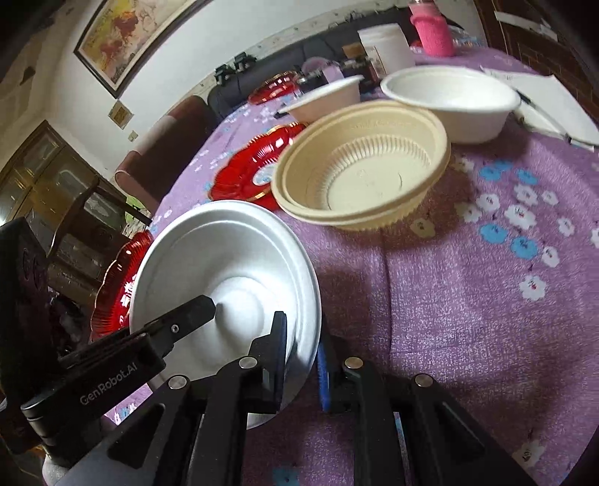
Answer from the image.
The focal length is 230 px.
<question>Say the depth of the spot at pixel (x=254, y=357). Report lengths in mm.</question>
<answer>78 mm.</answer>
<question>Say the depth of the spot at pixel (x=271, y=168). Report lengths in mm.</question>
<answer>288 mm.</answer>
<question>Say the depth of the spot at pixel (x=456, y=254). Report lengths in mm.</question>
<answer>125 mm.</answer>
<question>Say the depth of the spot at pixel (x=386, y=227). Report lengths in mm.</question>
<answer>162 mm.</answer>
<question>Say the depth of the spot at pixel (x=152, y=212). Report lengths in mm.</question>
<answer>1304 mm.</answer>
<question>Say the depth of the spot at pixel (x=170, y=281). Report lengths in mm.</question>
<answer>151 mm.</answer>
